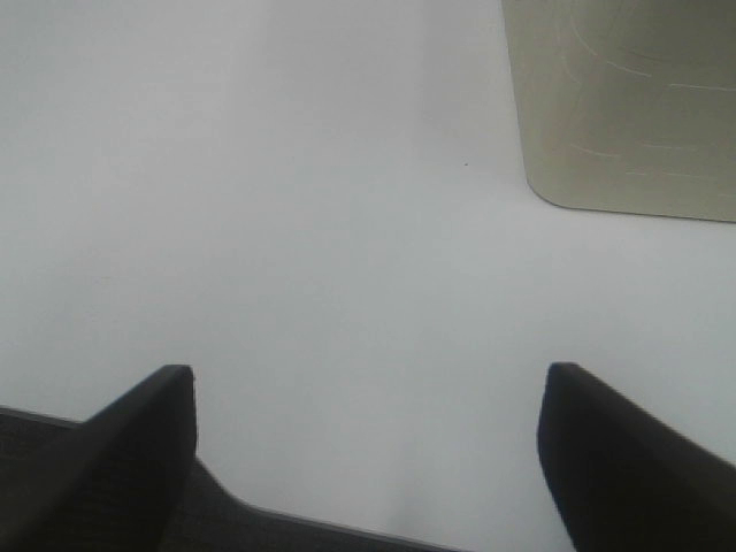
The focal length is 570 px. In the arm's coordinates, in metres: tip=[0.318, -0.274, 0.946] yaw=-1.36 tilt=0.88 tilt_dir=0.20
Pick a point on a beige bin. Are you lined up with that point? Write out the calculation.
Beige bin: pixel (625, 83)
Where the gripper would land if lowered straight down: (351, 512)
Offset right in the picture ≈ 0.150 m
Offset up in the picture ≈ 0.211 m
Picture right, in the arm's axes = (cos(yaw), sin(yaw)) = (cos(-1.36), sin(-1.36)) = (0.209, -0.978)
Picture up, in the arm's axes = (-sin(yaw), cos(yaw)) = (0.978, 0.209)
Move = offset right * picture right + offset up * picture up = 0.150 * (0.209, -0.978) + 0.211 * (0.978, 0.209) = (0.238, -0.103) m
Target = tip + move = (0.318, -0.274) + (0.238, -0.103) = (0.556, -0.377) m
Distance to move = sqrt(0.238^2 + (-0.103)^2) = 0.259 m
Lined up (within 0.02 m)? 0.259 >= 0.02, so no
